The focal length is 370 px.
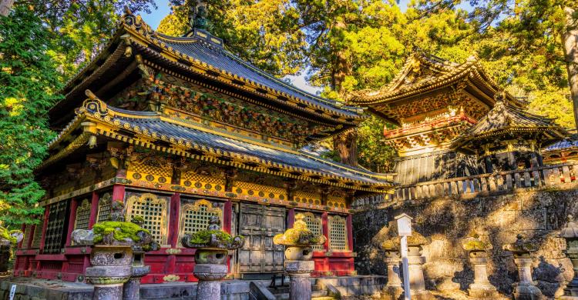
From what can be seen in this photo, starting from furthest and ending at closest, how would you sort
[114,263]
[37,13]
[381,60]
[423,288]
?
[381,60] > [37,13] > [423,288] > [114,263]

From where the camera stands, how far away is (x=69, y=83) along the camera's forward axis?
12.3 m

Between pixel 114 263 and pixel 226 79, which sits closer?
pixel 114 263

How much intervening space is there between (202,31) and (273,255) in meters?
10.1

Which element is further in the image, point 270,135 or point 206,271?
point 270,135

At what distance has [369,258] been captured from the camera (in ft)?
55.0

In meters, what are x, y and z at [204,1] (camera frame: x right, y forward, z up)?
(-4.63, 20.33, 8.15)

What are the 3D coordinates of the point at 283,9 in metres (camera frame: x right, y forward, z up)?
(-0.38, 24.22, 9.20)

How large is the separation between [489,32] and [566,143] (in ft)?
36.6

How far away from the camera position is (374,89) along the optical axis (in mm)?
21500

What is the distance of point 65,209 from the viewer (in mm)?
11602

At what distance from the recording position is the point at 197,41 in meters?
15.4

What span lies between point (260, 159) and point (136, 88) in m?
4.60

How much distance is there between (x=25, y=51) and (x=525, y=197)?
16.5 m

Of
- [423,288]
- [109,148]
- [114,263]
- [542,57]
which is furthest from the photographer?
[542,57]

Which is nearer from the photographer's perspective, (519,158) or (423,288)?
(423,288)

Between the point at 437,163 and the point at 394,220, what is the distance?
16.5 ft

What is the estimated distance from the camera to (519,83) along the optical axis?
51.5 ft

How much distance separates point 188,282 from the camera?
977 centimetres

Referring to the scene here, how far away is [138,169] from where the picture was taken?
31.8ft

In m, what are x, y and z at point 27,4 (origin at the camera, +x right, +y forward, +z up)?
(-9.44, 13.35, 5.27)

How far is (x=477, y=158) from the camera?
56.7ft

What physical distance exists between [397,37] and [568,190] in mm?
12393
